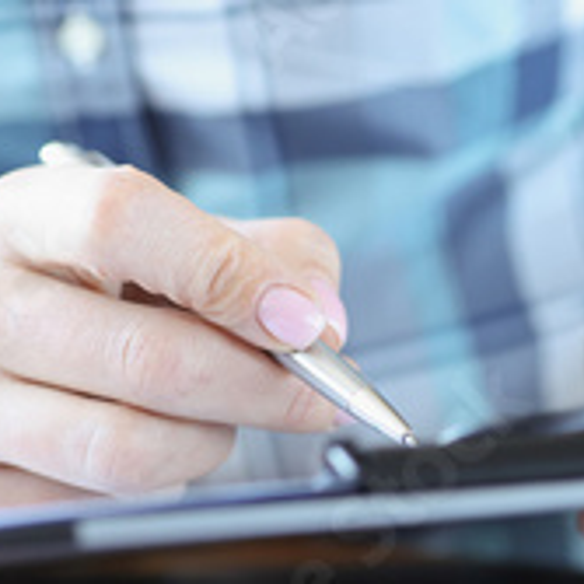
Edge to edge, the ballpoint pen near (295, 361) spans 0.8 cm.
The range from the camera to the ballpoint pen near (295, 361) is 38.7 cm.
